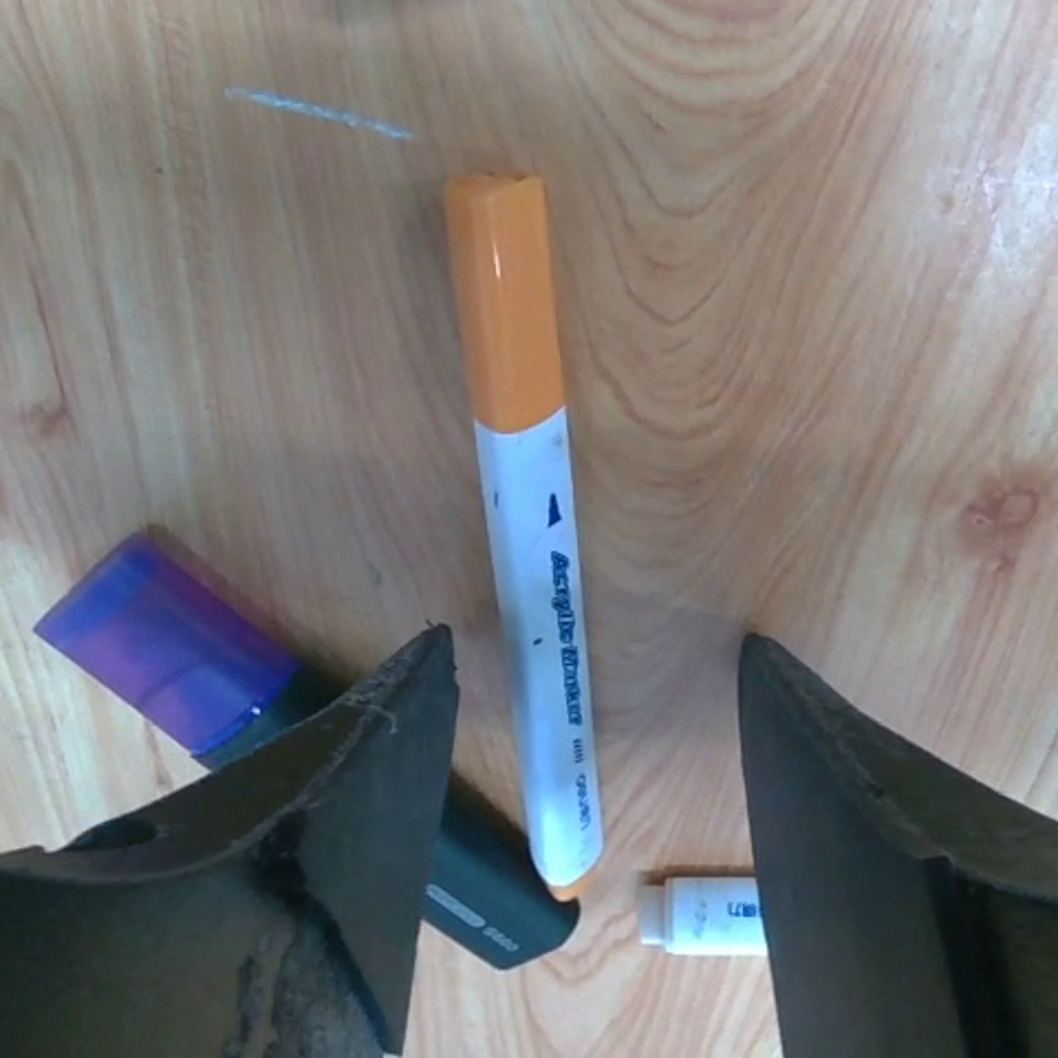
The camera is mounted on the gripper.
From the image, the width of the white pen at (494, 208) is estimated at 0.5 in.
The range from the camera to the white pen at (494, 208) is 4.4 in.
